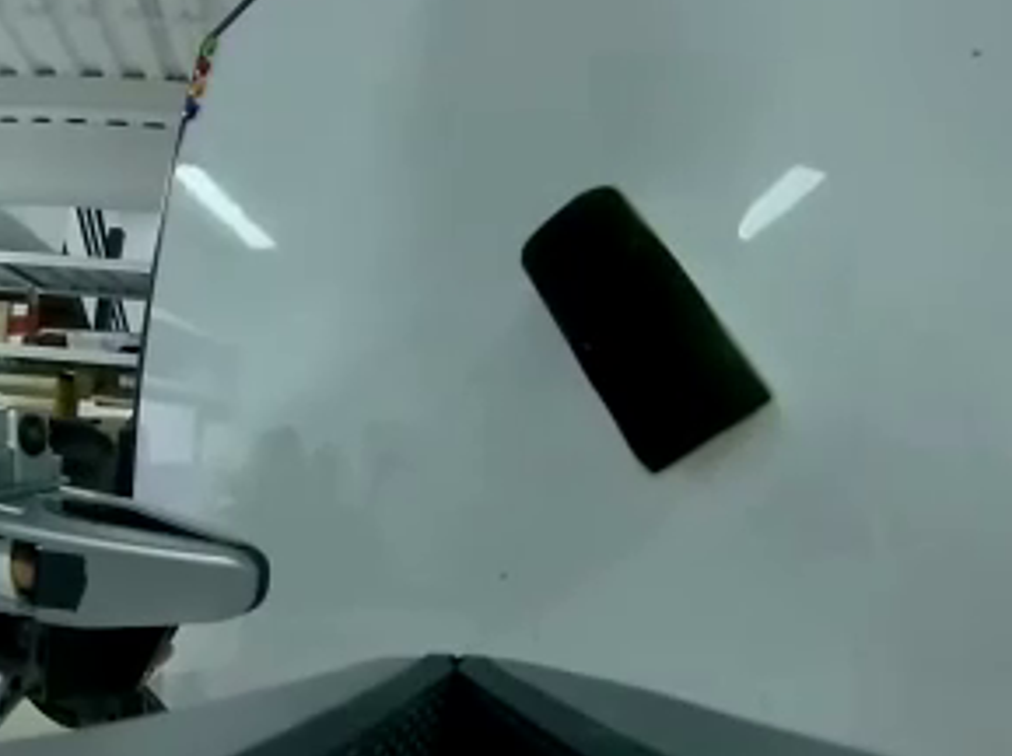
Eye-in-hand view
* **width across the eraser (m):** 0.062
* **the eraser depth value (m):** 0.226
